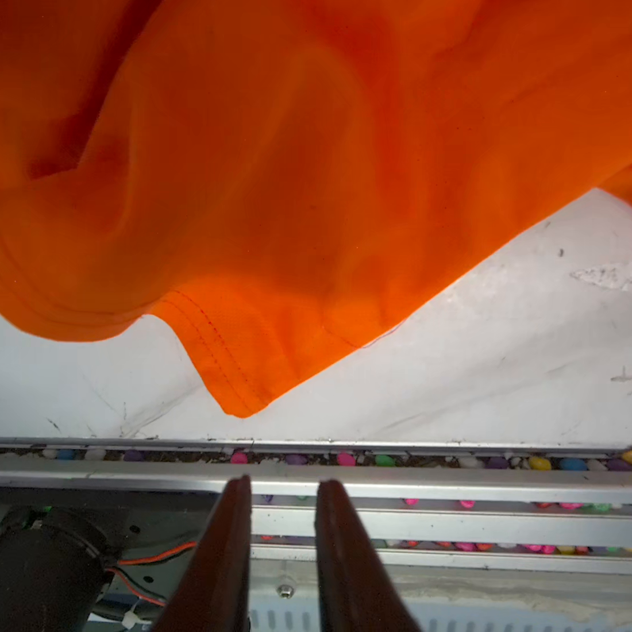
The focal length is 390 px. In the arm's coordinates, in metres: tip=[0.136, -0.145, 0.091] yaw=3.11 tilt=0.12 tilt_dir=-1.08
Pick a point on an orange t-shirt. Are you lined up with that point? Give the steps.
Orange t-shirt: pixel (238, 139)
Going straight down, the gripper lands at: (299, 348)
Error right in the image ~ -0.016 m
Error up in the image ~ 0.078 m
Image right, in the arm's axes = (cos(yaw), sin(yaw)) = (cos(3.11), sin(3.11)) = (-1.000, 0.032)
Image up, in the arm's axes = (-sin(yaw), cos(yaw)) = (-0.032, -1.000)
Move = error right * image right + error up * image up = -0.016 * (-1.000, 0.032) + 0.078 * (-0.032, -1.000) = (0.014, -0.079) m
New position = tip + move = (0.136, -0.145) + (0.014, -0.079) = (0.150, -0.224) m
Distance to move = sqrt(0.014**2 + (-0.079)**2) = 0.080 m
Lined up (within 0.02 m)? 0.080 >= 0.02, so no
